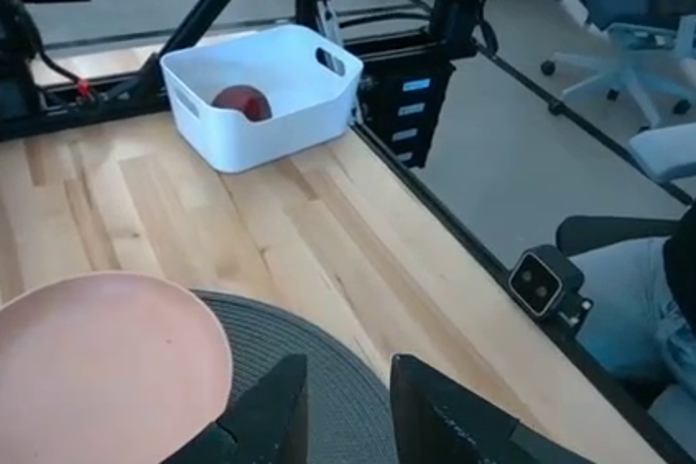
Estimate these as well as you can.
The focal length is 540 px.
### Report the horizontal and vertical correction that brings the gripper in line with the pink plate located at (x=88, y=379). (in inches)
6.6 inches to the left, then 5.6 inches down

